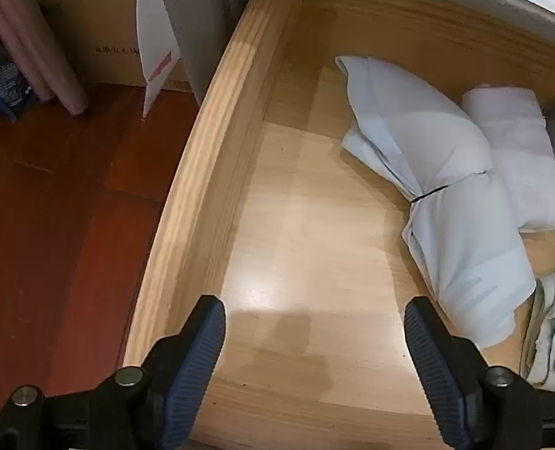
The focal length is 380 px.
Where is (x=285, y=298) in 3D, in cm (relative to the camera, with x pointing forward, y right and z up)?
(20.9, 0.4, -4.1)

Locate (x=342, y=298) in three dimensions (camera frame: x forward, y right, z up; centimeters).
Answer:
(20.8, 3.6, -4.2)

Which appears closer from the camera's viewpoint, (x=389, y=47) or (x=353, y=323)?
(x=353, y=323)

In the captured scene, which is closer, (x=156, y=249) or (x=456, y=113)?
(x=156, y=249)

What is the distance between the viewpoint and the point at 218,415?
128 millimetres

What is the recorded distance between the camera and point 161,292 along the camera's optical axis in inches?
5.47

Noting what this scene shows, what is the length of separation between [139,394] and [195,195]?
0.091m

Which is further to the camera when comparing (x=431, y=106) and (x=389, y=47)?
(x=389, y=47)

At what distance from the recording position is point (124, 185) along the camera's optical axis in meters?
0.578

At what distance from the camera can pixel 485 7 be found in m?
0.106

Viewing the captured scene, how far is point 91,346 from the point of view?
51.7cm

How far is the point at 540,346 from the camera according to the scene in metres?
0.175

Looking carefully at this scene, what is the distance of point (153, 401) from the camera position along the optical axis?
0.071 m

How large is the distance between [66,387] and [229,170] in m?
0.537

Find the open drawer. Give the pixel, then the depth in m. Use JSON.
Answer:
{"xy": [209, 170], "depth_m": 0.154}

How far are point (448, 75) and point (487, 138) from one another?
86 mm

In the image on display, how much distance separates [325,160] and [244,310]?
0.336ft

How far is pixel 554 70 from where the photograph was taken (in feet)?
0.777
